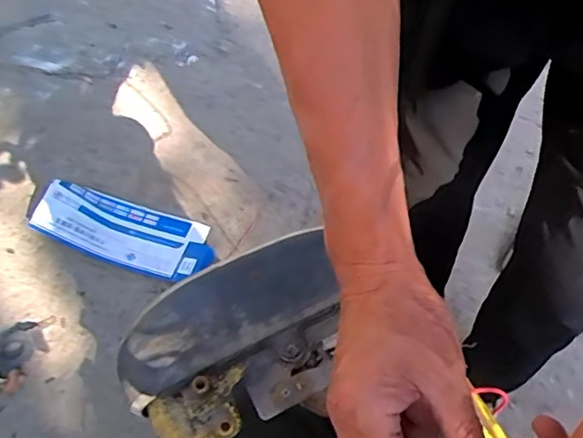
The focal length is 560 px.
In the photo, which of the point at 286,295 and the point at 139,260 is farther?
the point at 139,260

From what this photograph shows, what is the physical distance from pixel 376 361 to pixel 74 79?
4.162 ft

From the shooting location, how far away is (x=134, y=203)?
3.905 ft

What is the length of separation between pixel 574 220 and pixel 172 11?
127.9 cm

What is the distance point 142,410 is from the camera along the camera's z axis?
0.478 m

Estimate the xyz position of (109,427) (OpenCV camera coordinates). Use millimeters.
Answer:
(-320, 366, 988)

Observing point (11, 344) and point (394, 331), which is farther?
point (11, 344)

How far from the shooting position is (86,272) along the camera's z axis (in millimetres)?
1112

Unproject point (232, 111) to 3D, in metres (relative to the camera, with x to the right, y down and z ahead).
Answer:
(-0.141, -0.258, 1.352)

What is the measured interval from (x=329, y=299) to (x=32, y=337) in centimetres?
72.5

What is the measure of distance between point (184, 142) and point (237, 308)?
858 mm

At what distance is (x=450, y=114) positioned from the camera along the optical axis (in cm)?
62.0

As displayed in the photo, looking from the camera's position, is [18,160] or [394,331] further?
[18,160]

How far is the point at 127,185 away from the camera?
4.002ft

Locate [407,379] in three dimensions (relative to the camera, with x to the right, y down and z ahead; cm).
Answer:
(6.2, 8.5, 29.9)

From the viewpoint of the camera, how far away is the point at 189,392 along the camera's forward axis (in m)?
0.475

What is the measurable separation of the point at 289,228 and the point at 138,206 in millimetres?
323

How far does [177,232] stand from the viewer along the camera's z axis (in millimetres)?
1162

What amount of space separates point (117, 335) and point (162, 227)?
23.7 centimetres

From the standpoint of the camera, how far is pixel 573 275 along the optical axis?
595 mm

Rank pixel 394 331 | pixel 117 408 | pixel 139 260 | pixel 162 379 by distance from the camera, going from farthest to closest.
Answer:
pixel 139 260
pixel 117 408
pixel 162 379
pixel 394 331

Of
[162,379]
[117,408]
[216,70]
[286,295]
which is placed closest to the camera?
[162,379]

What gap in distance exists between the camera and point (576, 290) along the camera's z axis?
23.95 inches
